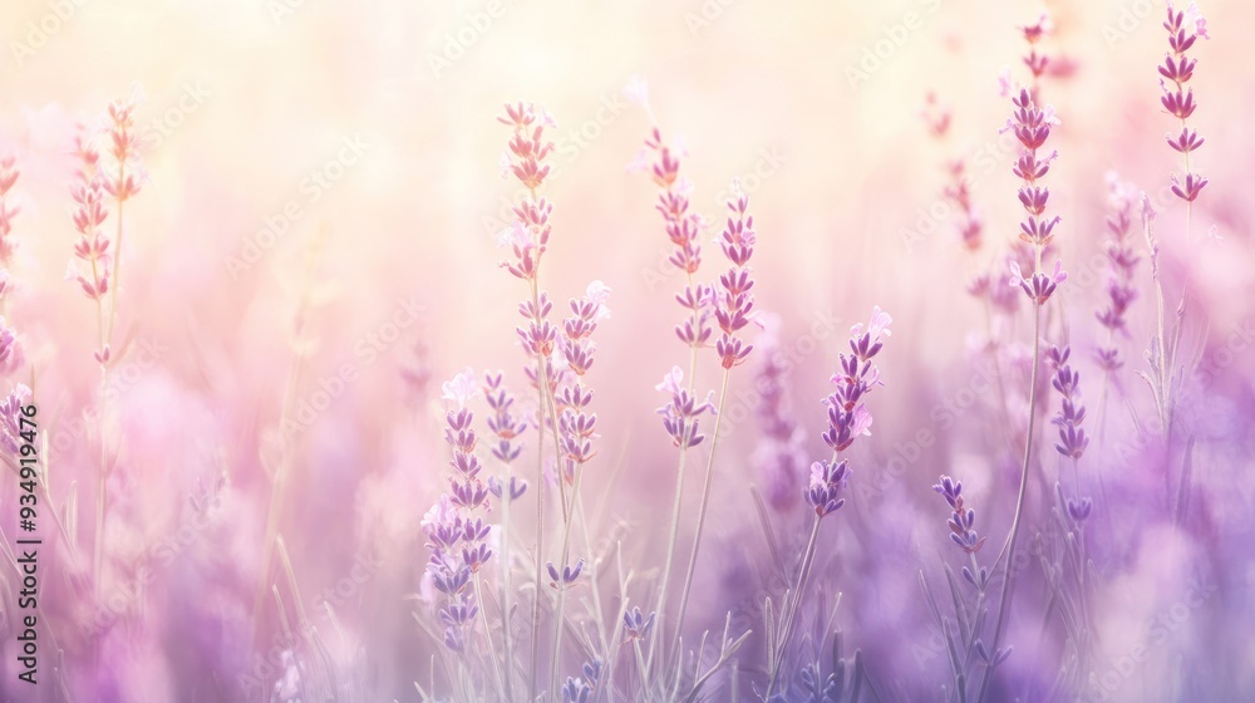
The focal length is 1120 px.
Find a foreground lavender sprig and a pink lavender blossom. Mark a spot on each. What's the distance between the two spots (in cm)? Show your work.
Foreground lavender sprig: at (728, 349), depth ≈ 48.4 cm
Pink lavender blossom: at (459, 519), depth ≈ 48.6 cm
Offset across the image ≈ 13.8 cm
Depth offset = 48.6 - 48.4 = 0.2 cm
Distance = √(offset across the image² + depth offset²) = √(13.8² + 0.2²) = 13.8 cm
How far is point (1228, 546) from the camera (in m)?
0.576
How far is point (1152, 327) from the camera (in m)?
0.647
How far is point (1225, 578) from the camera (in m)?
0.569
